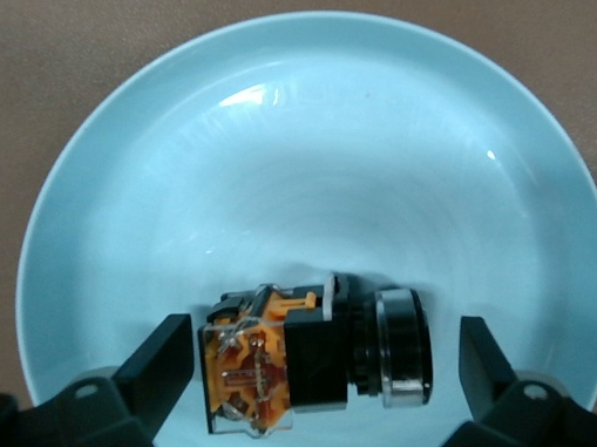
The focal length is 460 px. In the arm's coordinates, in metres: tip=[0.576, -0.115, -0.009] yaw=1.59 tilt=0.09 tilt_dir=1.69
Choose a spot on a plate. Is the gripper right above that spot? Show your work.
Plate: at (292, 148)
Going straight down, the gripper lands at: (325, 342)
Offset right in the image ≈ -0.010 m
Offset up in the image ≈ 0.070 m
Image right, in the arm's axes = (cos(yaw), sin(yaw)) = (cos(1.59), sin(1.59)) = (-0.019, 1.000)
Image up, in the arm's axes = (-sin(yaw), cos(yaw)) = (-1.000, -0.019)
Move = offset right * image right + offset up * image up = -0.010 * (-0.019, 1.000) + 0.070 * (-1.000, -0.019) = (-0.070, -0.011) m
Target = tip + move = (0.576, -0.115) + (-0.070, -0.011) = (0.506, -0.126) m
Distance to move = sqrt((-0.070)^2 + (-0.011)^2) = 0.071 m
Lined up (within 0.02 m)? 0.071 >= 0.02, so no
